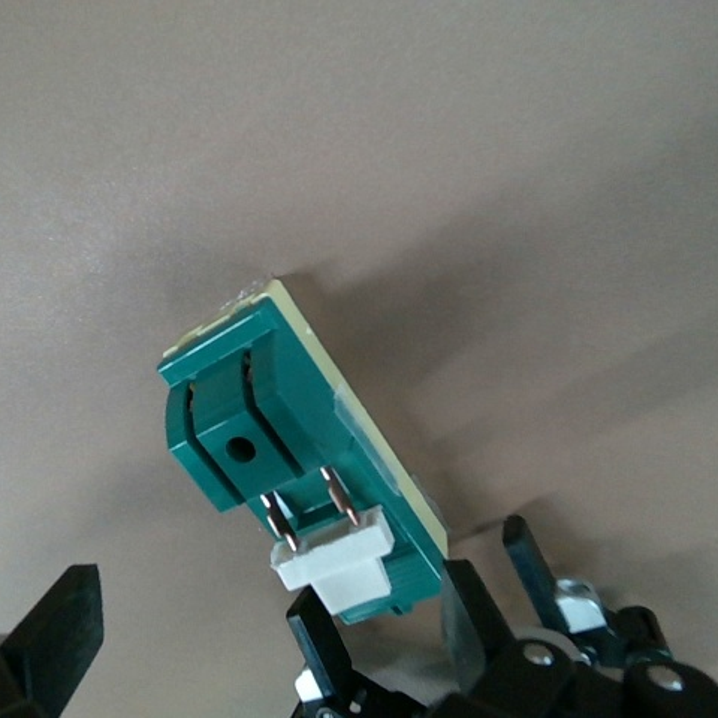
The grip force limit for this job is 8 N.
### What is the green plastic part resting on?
It is resting on a plain greyish-beige surface.

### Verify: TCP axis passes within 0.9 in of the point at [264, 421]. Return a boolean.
false

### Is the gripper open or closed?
The gripper looks open, with a gap between its black fingers.

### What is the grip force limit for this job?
8 N

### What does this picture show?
A green plastic part with a cream edge, two metal pins and a white piece sits on a plain greyish-beige surface, with black gripper fingers at the bottom of the view.

